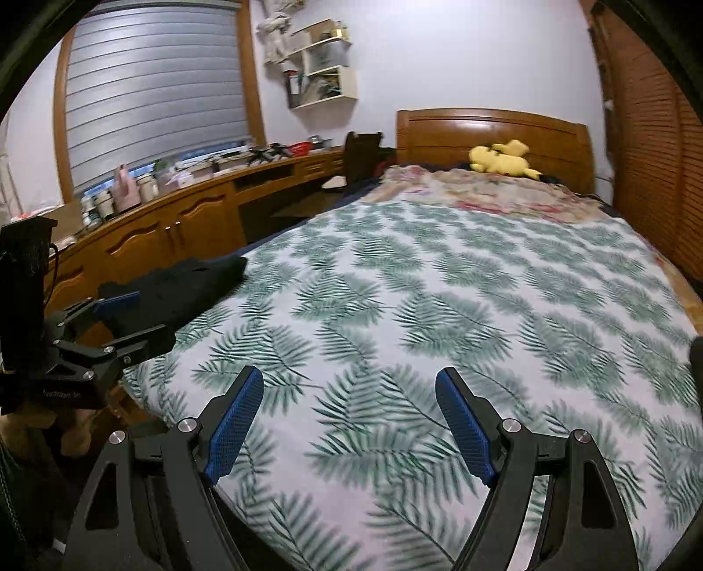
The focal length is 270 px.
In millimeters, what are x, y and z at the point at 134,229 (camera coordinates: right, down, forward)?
(-834, -271, 823)

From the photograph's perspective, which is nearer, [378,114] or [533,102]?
[533,102]

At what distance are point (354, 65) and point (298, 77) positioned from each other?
1.417ft

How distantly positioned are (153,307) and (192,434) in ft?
1.611

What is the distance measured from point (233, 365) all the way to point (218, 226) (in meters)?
1.045

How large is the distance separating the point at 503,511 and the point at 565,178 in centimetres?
193.4

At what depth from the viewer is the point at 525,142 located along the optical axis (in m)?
1.267

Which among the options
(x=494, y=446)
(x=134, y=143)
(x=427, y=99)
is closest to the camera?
(x=494, y=446)

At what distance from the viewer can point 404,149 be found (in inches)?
65.68

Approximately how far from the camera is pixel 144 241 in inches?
34.47

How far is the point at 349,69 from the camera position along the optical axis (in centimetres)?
148.2

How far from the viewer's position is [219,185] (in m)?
1.122

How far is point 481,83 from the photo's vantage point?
1237 millimetres

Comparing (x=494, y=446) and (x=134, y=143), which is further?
(x=134, y=143)

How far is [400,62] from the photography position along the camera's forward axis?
1.370 m

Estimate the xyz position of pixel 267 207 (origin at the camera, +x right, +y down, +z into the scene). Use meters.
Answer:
(-0.460, -0.523, 1.470)

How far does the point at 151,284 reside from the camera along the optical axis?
1.689 feet

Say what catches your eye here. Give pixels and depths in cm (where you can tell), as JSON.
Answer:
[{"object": "yellow plush toy", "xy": [501, 160]}, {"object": "black garment", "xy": [184, 286]}, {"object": "desk", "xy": [184, 220], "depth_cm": 101.2}]
